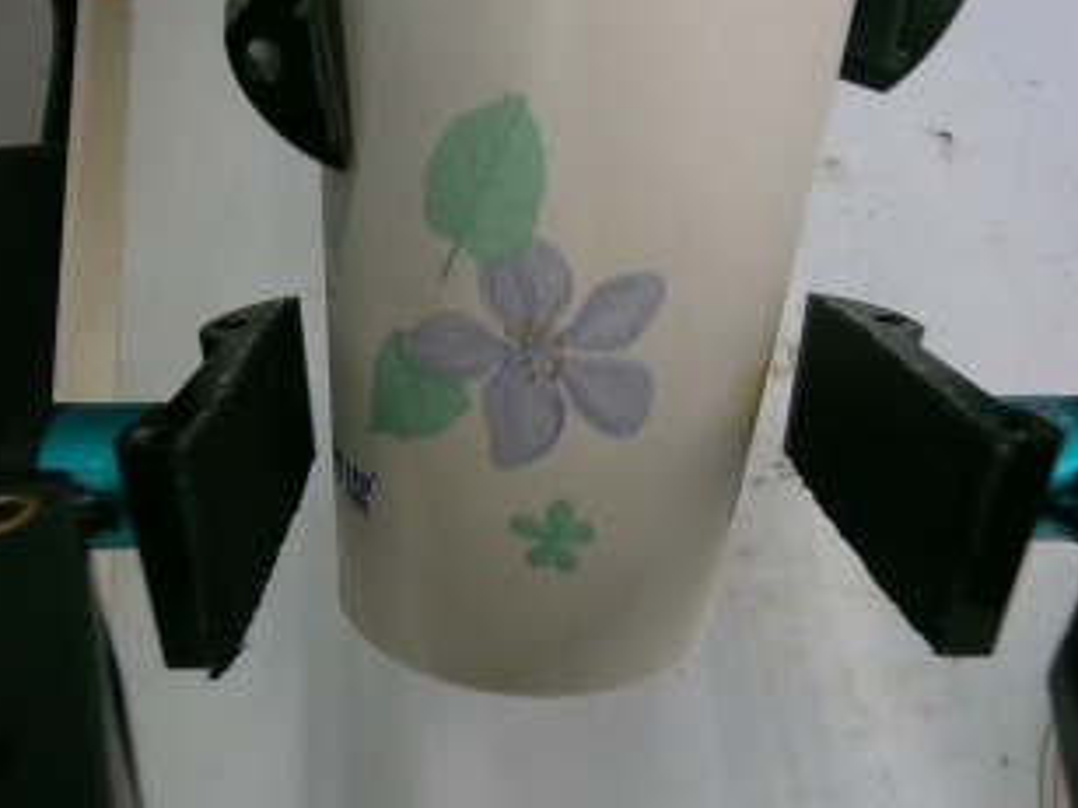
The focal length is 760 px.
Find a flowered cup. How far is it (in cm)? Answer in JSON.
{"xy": [565, 204], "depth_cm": 6.2}
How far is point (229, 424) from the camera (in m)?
0.073
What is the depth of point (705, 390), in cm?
7.3
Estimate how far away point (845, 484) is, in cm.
8.5
